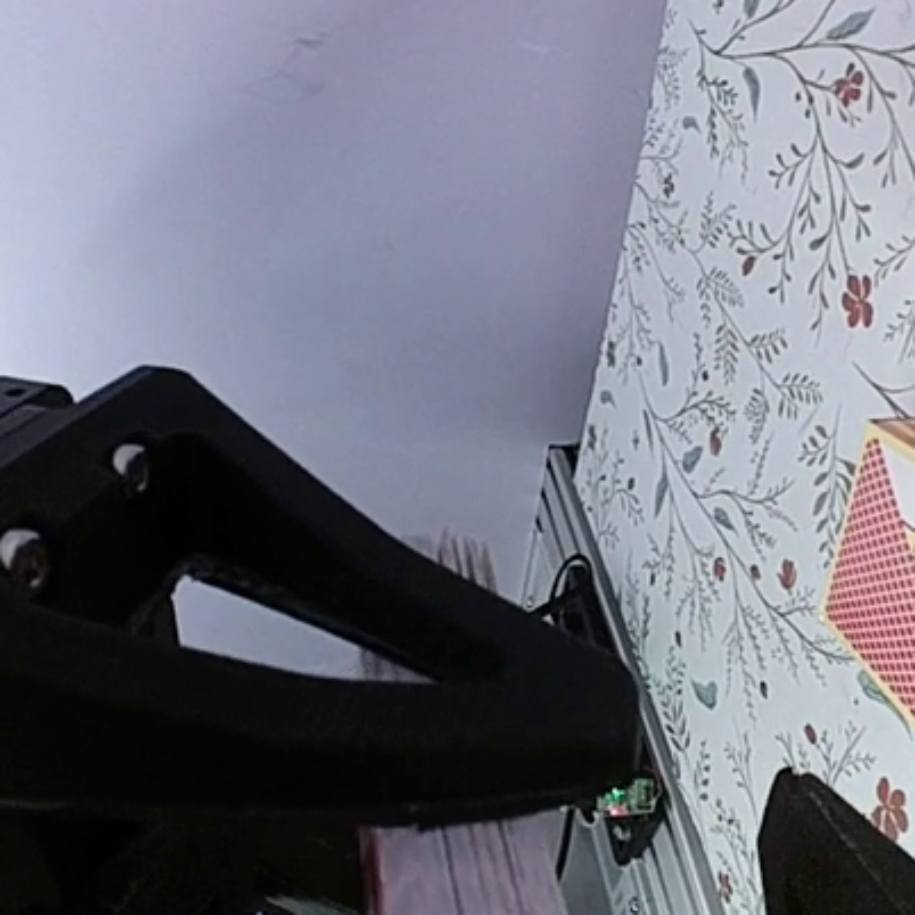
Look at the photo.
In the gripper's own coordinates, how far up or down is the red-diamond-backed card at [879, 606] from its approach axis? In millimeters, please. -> down: 35 millimeters
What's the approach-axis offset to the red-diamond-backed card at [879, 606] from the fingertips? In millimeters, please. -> 86 millimeters
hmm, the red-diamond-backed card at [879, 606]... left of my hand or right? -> right
